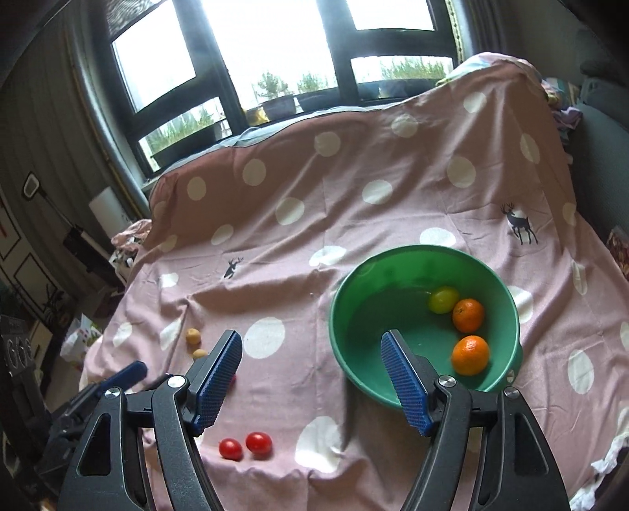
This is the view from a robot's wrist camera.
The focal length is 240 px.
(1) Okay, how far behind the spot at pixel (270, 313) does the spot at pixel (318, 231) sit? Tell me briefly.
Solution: About 0.107 metres further away.
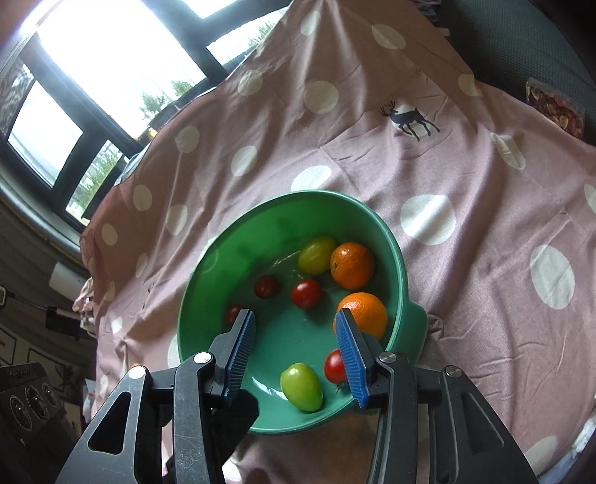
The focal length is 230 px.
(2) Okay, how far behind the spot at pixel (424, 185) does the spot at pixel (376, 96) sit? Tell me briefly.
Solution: About 0.070 metres further away.
